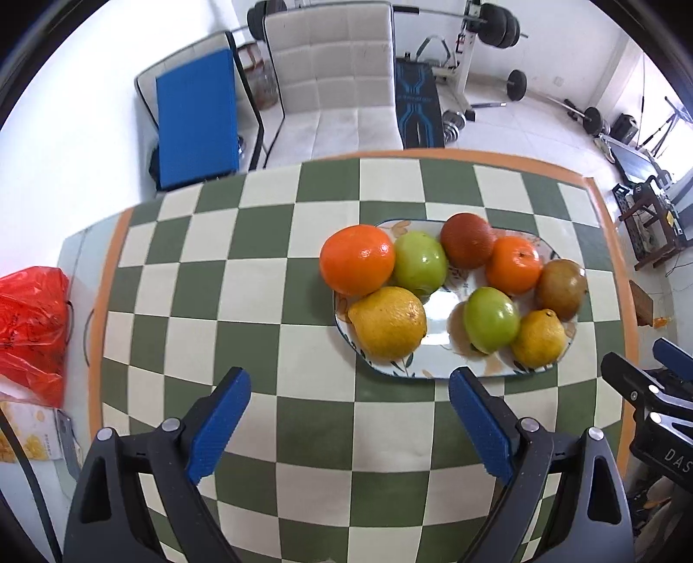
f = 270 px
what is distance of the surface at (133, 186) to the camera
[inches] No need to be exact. 26 inches.
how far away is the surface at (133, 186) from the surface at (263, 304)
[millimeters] 859 millimeters.
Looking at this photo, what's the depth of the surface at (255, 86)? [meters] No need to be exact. 1.33 meters.
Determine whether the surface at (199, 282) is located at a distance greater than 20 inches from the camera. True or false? False.
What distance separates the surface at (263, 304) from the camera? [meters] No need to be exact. 0.28 meters.
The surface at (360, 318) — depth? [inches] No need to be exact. 8 inches.
